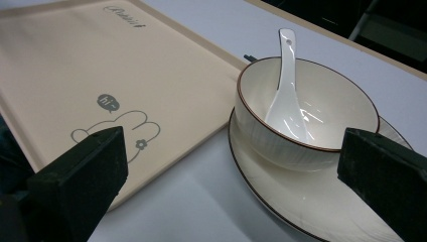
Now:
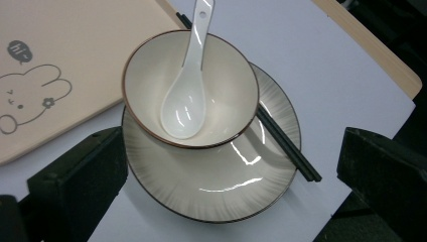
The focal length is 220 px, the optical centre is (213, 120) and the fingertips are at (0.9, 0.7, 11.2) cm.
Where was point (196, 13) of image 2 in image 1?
[283, 42]
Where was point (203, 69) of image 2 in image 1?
[297, 89]
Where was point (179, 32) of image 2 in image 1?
[269, 59]
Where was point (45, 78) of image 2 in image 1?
[134, 122]
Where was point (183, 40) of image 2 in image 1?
[272, 67]
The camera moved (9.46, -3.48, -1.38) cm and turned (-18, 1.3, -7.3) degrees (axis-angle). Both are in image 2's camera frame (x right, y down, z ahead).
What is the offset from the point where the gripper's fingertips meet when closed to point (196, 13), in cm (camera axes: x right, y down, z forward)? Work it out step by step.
In image 1: (283, 42)
Lens distortion: small
With the camera's turn undone = (283, 42) rotated by (18, -1.3, 7.3) degrees = (305, -36)
Parallax in x = 305 − 196 = 109 px
Pixels from centre = 305 − 213 = 92 px
Depth = (focal length × move right − pixels from centre × move ahead) / parallax = (220 × 9.46 − 92 × (-1.38)) / 109 = (2081.2 − (-126.96)) / 109 = 2208.16 / 109 = 20.3 cm
Right of the camera = (x − centre x) × depth / focal length = (196 − 213) × 20.3 / 220 = -1.6 cm
Down from the camera = (y − centre y) × depth / focal length = (13 − 120) × 20.3 / 220 = -9.9 cm
From the fingertips = (right, down, depth) − fingertips = (-1.6, -9.9, 20.3) − (0.9, 0.7, 11.2) = (-2.5, -10.6, 9.1) cm
Between the fingers? no
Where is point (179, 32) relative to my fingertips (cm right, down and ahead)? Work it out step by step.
In image 1: (269, 59)
Lens distortion: small
With the camera's turn undone = (269, 59) rotated by (18, -1.3, 7.3) degrees = (285, -16)
Parallax in x = 285 − 179 = 106 px
Pixels from centre = 285 − 213 = 72 px
Depth = (focal length × move right − pixels from centre × move ahead) / parallax = (220 × 9.46 − 72 × (-1.38)) / 106 = (2081.2 − (-99.36)) / 106 = 2180.56 / 106 = 20.6 cm
Right of the camera = (x − centre x) × depth / focal length = (179 − 213) × 20.6 / 220 = -3.2 cm
Down from the camera = (y − centre y) × depth / focal length = (32 − 120) × 20.6 / 220 = -8.2 cm
From the fingertips = (right, down, depth) − fingertips = (-3.2, -8.2, 20.6) − (0.9, 0.7, 11.2) = (-4.1, -8.9, 9.4) cm
Between the fingers? no
